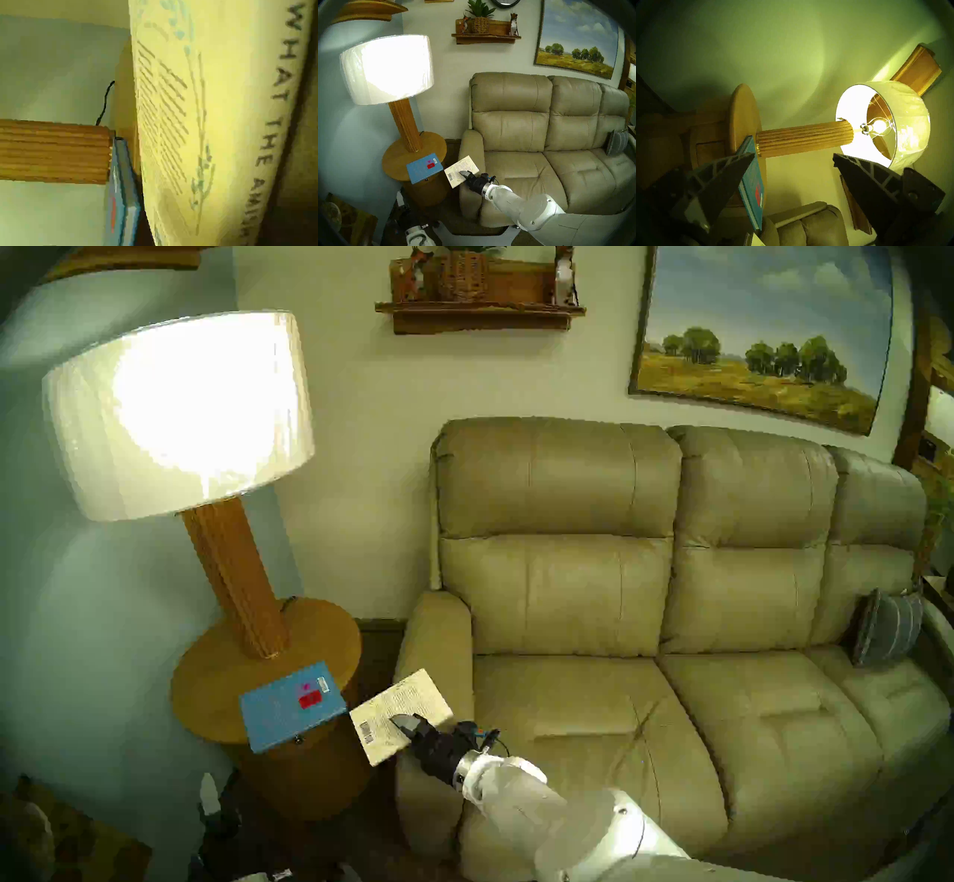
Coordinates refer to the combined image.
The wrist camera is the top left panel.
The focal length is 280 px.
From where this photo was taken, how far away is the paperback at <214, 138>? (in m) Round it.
0.08 m
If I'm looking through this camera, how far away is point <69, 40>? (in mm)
1185 mm
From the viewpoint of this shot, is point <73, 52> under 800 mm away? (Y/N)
N
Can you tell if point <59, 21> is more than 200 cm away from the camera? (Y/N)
N
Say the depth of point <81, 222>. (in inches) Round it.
31 in
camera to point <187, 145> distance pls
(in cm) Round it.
10 cm
